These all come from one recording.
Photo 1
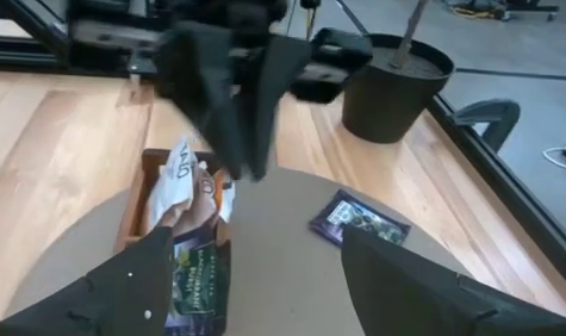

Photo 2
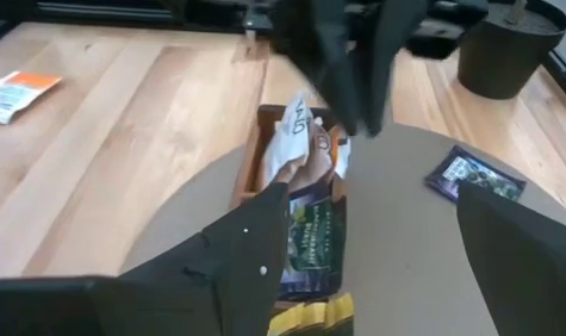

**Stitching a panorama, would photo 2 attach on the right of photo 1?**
no

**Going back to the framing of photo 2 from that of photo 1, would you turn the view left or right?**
left

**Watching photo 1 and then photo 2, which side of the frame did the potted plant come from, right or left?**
left

